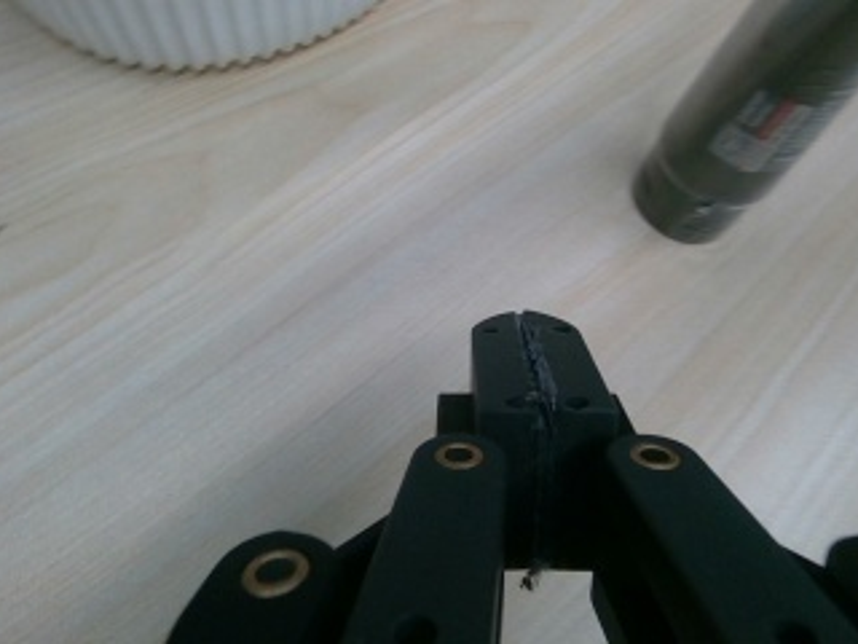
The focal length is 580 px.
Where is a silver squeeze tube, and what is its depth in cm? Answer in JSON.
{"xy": [797, 55], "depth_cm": 13.9}
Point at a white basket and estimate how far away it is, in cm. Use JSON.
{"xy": [159, 33], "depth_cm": 17.3}
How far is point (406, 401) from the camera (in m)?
0.159
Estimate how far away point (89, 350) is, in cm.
15.1
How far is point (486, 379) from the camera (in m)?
0.090
